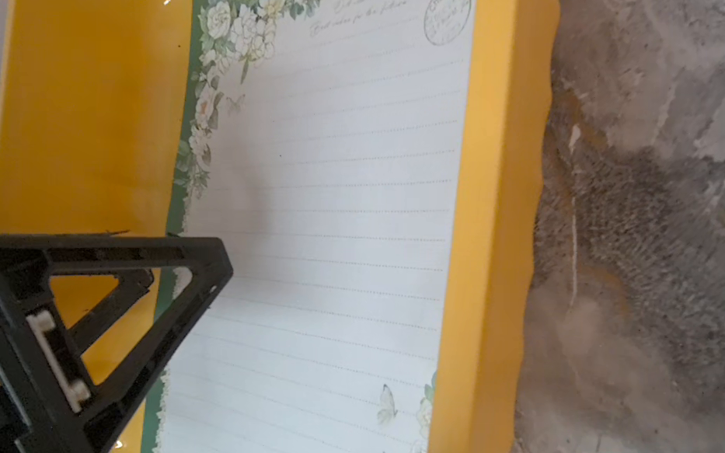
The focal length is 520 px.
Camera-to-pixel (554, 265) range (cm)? 15.4 centimeters.
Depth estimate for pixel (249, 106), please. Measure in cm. 24.6 centimeters.
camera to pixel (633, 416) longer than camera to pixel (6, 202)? No.
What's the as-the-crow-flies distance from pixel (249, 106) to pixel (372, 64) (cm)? 6.9 centimeters.
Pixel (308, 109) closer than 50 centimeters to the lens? Yes.
